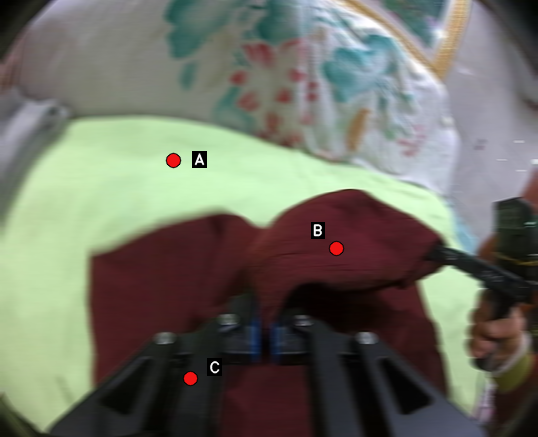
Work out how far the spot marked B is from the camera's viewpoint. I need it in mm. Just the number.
106

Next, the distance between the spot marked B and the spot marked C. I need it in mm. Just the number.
91

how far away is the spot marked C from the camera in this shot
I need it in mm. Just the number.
44

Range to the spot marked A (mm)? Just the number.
290

